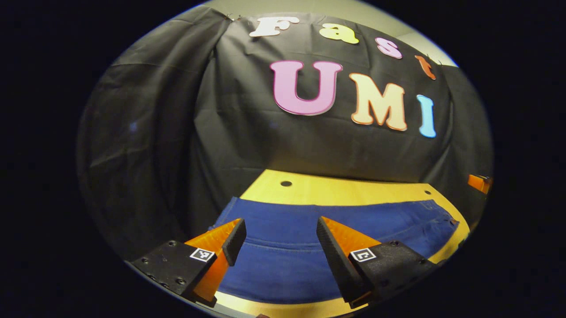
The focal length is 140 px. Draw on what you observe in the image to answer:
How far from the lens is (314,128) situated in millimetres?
604

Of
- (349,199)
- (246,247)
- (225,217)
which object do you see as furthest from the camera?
(349,199)

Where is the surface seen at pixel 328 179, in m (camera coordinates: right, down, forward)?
(0.222, 0.099, 0.659)

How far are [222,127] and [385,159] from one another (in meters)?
0.849

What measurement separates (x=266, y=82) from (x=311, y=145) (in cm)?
39.8

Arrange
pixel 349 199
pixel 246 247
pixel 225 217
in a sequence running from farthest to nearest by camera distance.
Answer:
pixel 349 199, pixel 225 217, pixel 246 247

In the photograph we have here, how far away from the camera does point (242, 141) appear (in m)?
0.648

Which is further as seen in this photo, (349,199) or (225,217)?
(349,199)

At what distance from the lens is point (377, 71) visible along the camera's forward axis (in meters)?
0.465

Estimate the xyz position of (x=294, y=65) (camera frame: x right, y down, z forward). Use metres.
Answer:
(0.055, -0.505, 0.510)

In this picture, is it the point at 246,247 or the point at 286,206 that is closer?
the point at 246,247

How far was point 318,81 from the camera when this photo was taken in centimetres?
52.4

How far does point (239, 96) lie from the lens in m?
0.584

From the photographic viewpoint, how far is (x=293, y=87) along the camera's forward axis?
1.799 feet

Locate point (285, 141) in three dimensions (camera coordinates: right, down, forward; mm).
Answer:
(12, -107, 637)

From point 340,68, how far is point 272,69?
322mm

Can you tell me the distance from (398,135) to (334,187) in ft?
1.555

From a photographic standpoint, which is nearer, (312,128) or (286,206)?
(286,206)

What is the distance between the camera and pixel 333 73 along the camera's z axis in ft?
1.612

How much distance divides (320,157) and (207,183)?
2.005 feet

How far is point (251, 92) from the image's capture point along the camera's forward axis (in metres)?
0.573

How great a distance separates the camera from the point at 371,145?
589 millimetres

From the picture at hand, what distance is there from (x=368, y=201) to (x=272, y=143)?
1.645 ft
